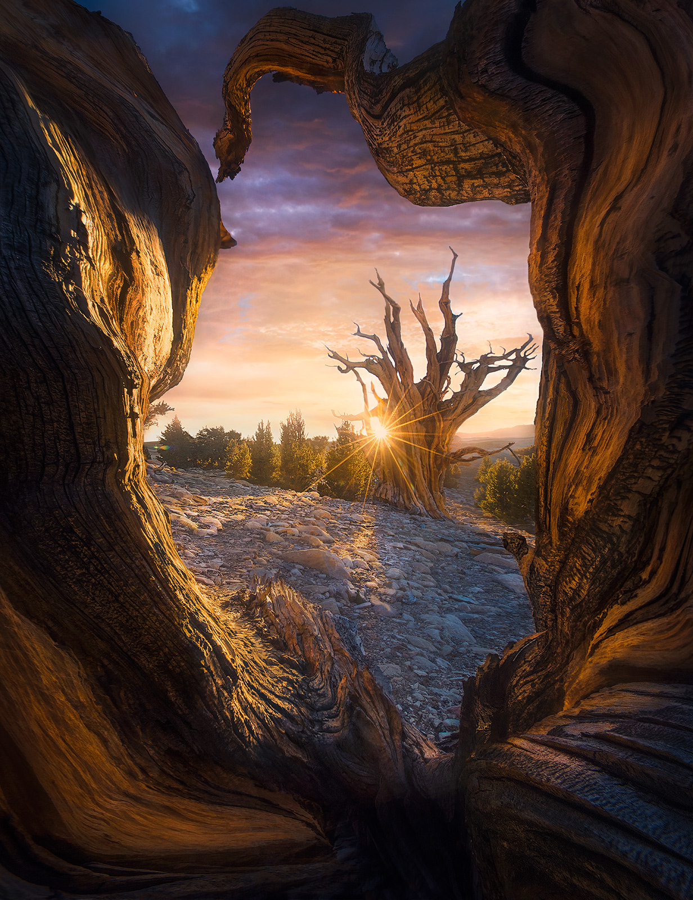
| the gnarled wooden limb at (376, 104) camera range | 4.1 feet |
